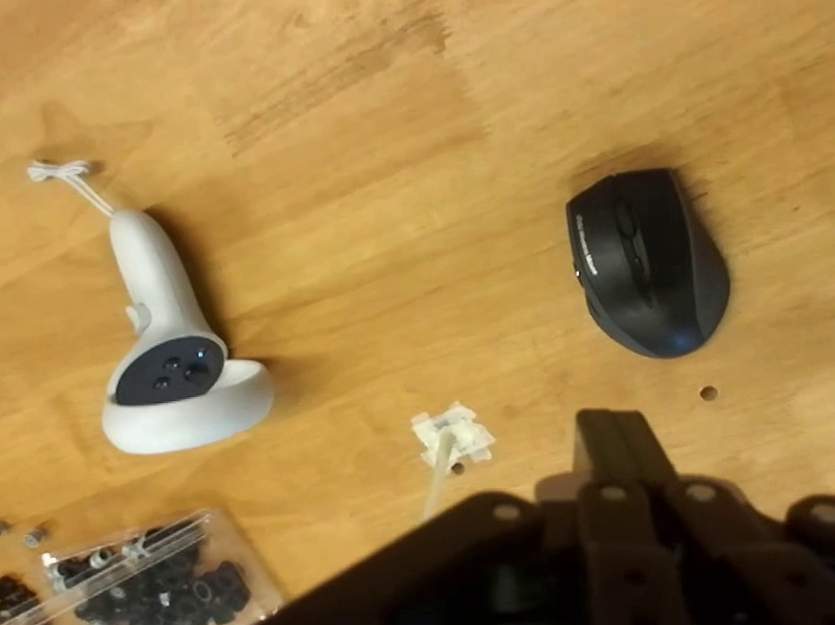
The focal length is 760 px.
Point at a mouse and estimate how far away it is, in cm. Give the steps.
Location: (649, 263)
Edges: (603, 178), (690, 352)
Apparent size = sqrt((690 - 603)^2 + (352 - 178)^2) = 195 px
Actual size: about 9.8 cm
Depth = focal length * actual size / apparent size = 760 * 9.8 / 195 = 38.2 cm
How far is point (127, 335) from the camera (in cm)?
48.2
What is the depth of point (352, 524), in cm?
52.1
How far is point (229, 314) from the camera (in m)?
0.460
